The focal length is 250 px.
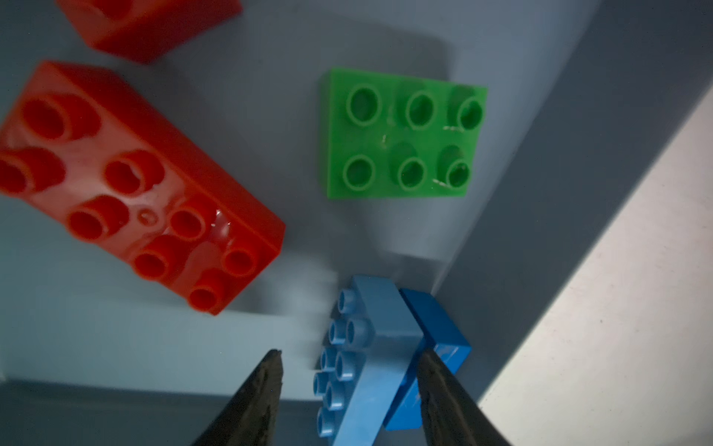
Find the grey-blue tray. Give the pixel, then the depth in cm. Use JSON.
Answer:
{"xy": [115, 339], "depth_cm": 10.2}

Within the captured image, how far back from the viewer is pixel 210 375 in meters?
0.12

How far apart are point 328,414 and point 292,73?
0.405ft

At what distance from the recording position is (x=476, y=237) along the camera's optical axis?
0.372 feet

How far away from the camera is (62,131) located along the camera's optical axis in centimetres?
5.5

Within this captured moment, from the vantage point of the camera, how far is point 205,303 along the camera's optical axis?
76mm

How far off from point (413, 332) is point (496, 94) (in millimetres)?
91

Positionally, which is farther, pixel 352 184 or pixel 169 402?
pixel 169 402

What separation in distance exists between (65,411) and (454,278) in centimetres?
17.6

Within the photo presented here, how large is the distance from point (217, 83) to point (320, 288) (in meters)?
0.08

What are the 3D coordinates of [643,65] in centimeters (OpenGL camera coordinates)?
(8.9, 4.4, -7.6)

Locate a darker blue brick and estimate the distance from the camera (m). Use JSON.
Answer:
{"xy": [443, 332], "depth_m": 0.103}

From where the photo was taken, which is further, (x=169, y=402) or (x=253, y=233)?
(x=169, y=402)

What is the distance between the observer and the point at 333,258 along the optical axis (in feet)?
0.36

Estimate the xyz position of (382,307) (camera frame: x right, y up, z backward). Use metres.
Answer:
(0.011, -0.032, -0.096)

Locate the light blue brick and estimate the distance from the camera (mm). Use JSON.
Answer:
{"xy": [380, 339], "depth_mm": 86}

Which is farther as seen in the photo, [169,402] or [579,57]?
[169,402]

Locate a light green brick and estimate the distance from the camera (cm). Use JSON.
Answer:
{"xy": [401, 134], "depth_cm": 7.1}

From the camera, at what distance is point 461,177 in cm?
7.9

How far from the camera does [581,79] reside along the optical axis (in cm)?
8.8

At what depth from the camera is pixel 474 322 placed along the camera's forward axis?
108 millimetres
